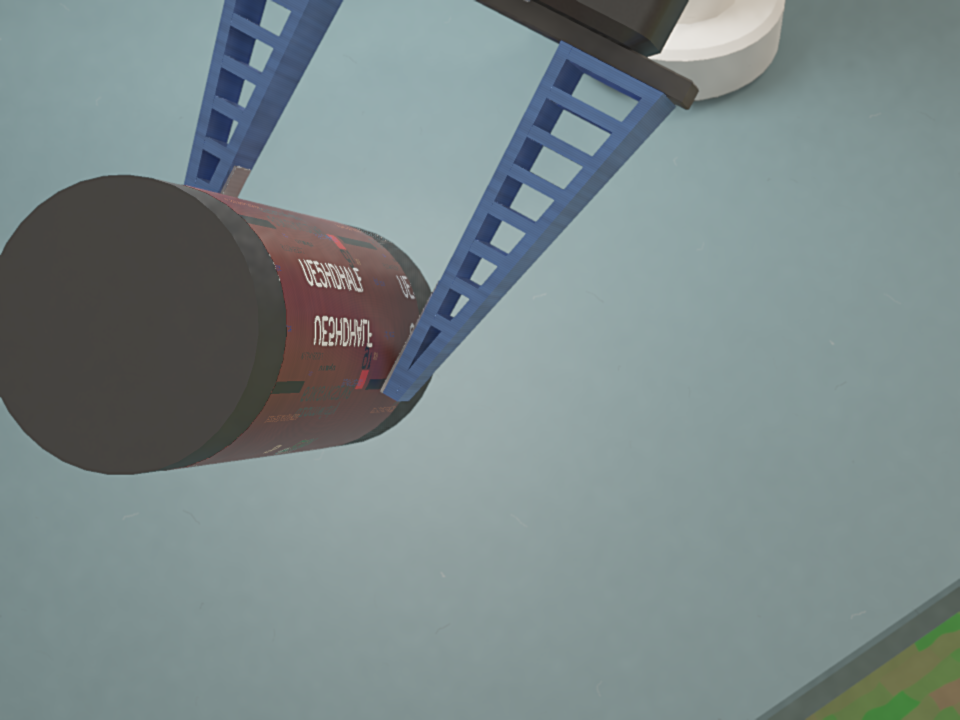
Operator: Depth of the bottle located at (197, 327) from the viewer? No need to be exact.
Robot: The bottle located at (197, 327) has a depth from the camera of 34 centimetres.
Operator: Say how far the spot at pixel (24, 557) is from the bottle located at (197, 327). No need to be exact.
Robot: The distance of the spot at pixel (24, 557) from the bottle located at (197, 327) is about 41 centimetres.
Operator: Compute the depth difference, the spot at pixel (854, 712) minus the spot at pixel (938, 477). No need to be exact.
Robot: Seen from the camera, the spot at pixel (854, 712) lies further off than the spot at pixel (938, 477) by about 87 centimetres.
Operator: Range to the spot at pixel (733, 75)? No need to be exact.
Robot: The spot at pixel (733, 75) is at a depth of 89 centimetres.
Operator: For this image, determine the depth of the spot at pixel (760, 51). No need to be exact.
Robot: The spot at pixel (760, 51) sits 89 centimetres from the camera.
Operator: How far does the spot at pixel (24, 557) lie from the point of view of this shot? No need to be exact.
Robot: The camera depth at the spot at pixel (24, 557) is 71 centimetres.
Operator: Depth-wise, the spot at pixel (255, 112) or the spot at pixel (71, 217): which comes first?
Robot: Of the spot at pixel (255, 112) and the spot at pixel (71, 217), the camera is closer to the spot at pixel (71, 217).
